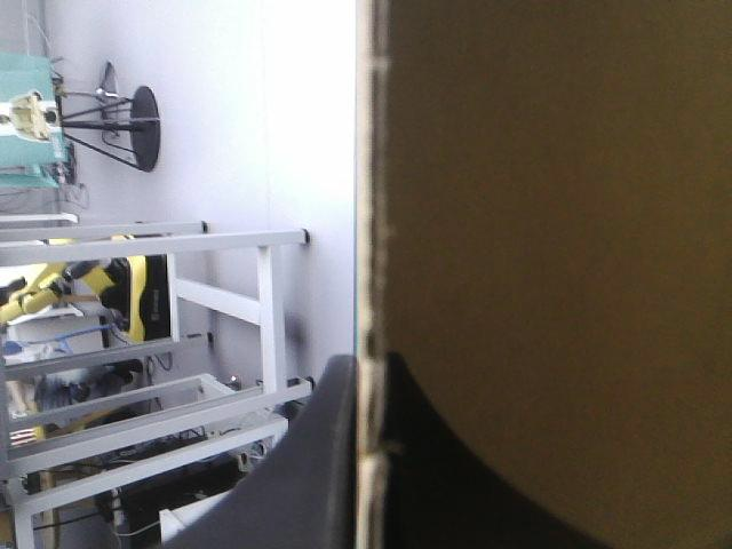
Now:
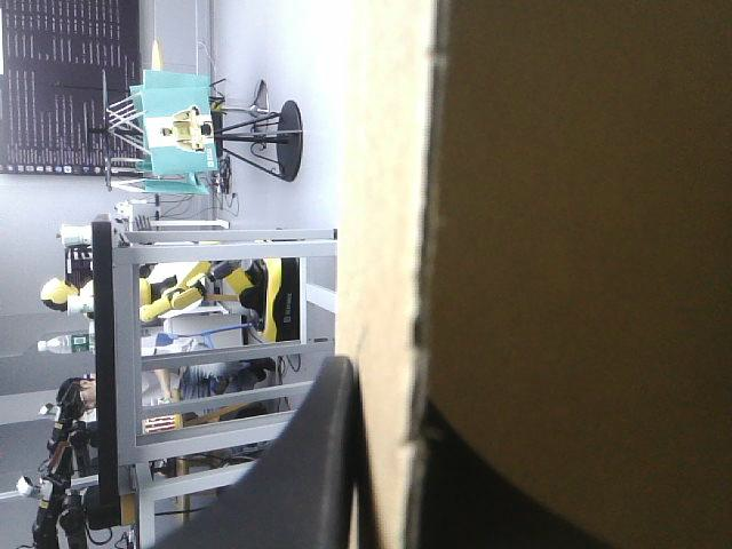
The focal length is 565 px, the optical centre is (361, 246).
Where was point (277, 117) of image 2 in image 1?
[129, 103]
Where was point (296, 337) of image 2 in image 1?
[167, 335]
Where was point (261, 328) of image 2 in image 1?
[126, 328]
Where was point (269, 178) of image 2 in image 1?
[123, 168]
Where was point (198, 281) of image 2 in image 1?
[52, 283]
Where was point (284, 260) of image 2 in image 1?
[149, 256]
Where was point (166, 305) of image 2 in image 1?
[17, 310]
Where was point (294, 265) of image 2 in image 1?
[161, 261]
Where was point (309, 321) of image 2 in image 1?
[181, 318]
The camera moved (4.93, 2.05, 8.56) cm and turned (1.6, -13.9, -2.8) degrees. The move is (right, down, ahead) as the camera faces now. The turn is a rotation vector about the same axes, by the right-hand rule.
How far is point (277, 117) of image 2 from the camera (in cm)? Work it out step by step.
In image 1: (129, 103)
Lens distortion: small
With the camera's turn undone = (129, 103) rotated by (-1.6, 13.9, 2.8) degrees = (284, 121)
Disparity in x = 284 − 277 = 7 px, too small to triangulate
Depth by eye ≈ 373.7 cm
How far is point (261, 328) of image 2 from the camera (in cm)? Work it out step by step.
In image 1: (126, 328)
Lens distortion: small
With the camera's turn undone = (126, 328) rotated by (-1.6, 13.9, 2.8) degrees = (270, 331)
Disparity in x = 270 − 261 = 9 px, too small to triangulate
Depth by eye ≈ 345.2 cm
